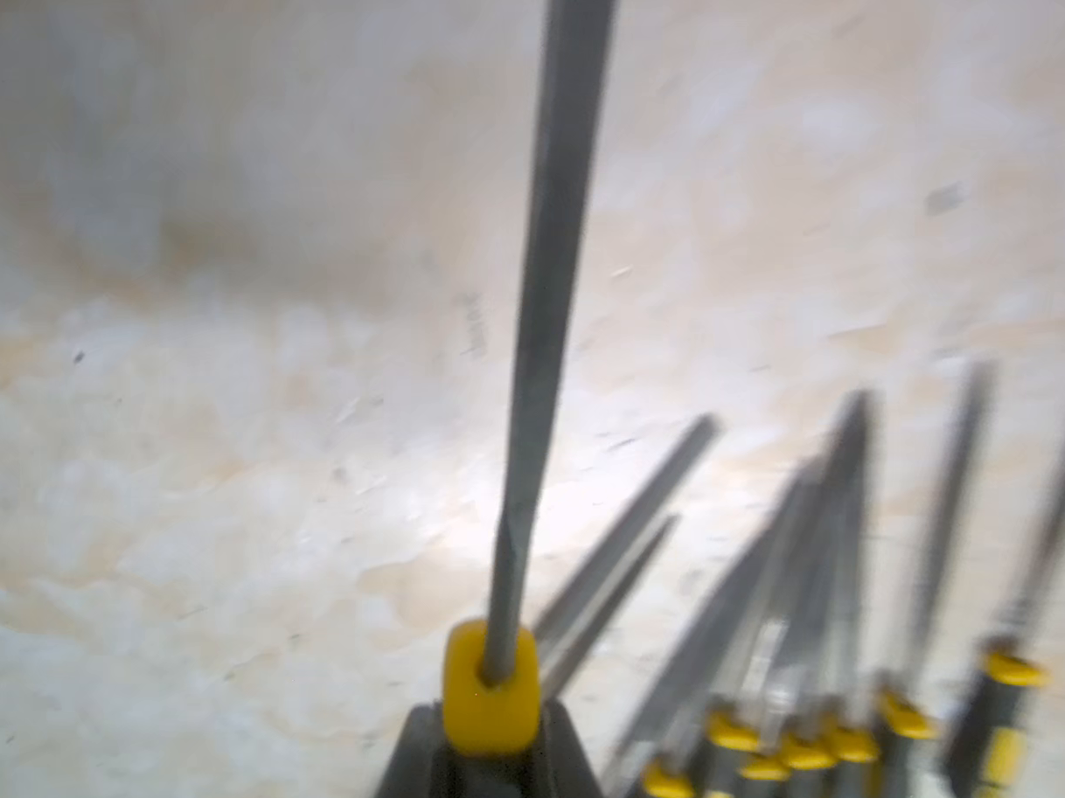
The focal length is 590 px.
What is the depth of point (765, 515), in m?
0.187
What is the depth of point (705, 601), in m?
0.195
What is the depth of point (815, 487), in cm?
18.6
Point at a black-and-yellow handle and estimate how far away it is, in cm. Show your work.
Pixel: (986, 752)
Edges: (960, 721), (1024, 745)
Size in the image = sqrt((1024 - 960)**2 + (745 - 721)**2) = 68 px
Physical size ~ 2.4 cm
Distance from the camera = focal length * physical size / size in the image = 590 * 2.4 / 68 = 20.8 cm
